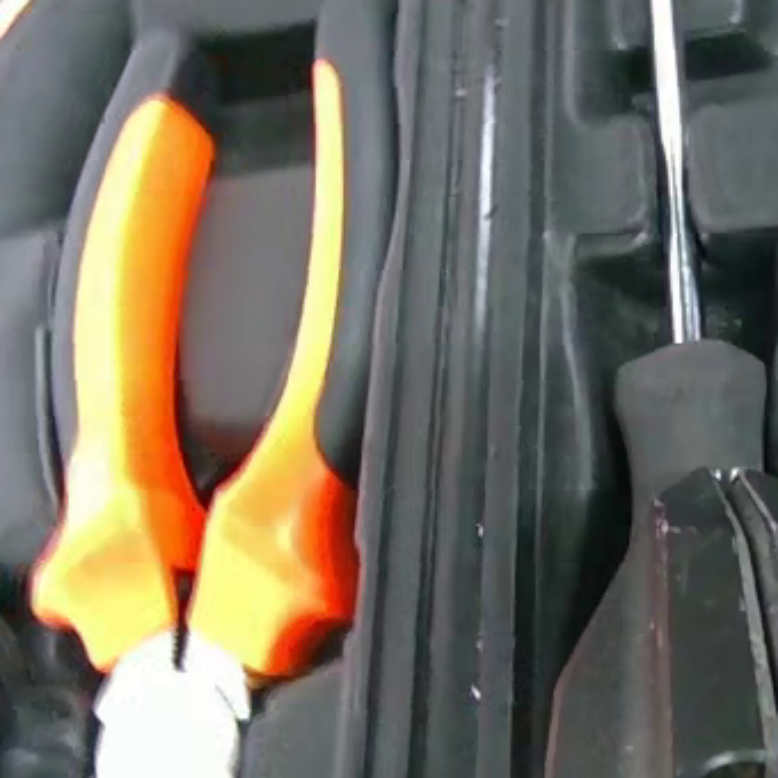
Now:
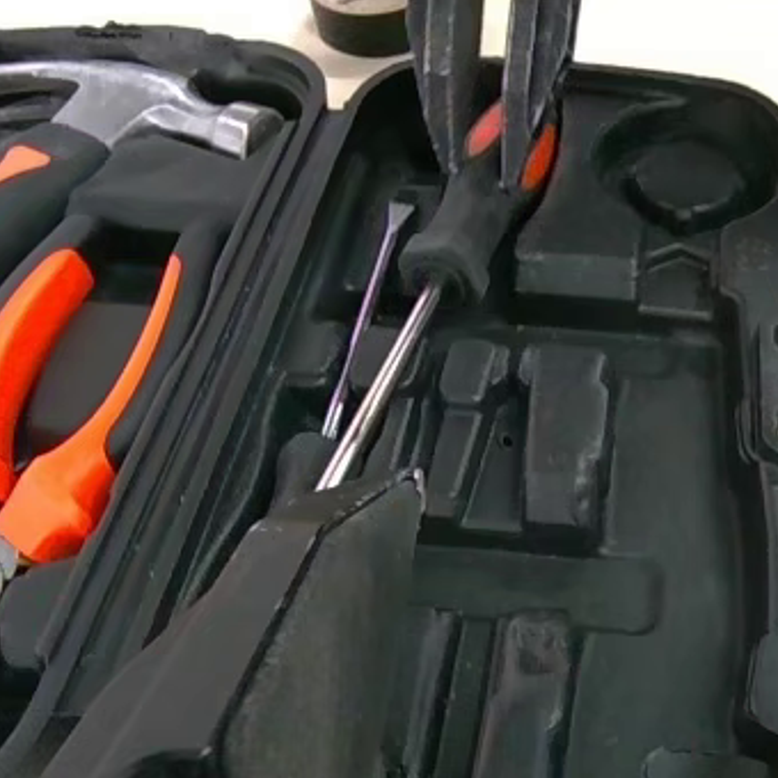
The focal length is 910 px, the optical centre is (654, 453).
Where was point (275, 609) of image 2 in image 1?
on the gripper
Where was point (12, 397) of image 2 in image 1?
[152, 380]
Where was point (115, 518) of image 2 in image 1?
[380, 585]
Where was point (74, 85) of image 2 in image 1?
out of view
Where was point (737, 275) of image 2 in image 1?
out of view
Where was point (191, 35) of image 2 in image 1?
out of view
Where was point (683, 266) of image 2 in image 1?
out of view
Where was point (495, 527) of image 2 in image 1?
out of view
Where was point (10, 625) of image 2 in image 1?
out of view
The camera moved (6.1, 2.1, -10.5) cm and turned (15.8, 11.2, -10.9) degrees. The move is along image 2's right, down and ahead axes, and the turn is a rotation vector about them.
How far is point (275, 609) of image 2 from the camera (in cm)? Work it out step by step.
In image 1: it moves with the camera, so can't triangulate
Depth by eye ≈ 6.8 cm
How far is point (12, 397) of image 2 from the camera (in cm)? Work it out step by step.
In image 1: (152, 380)
Lens distortion: too large to triangulate
Depth by eye ≈ 21.7 cm
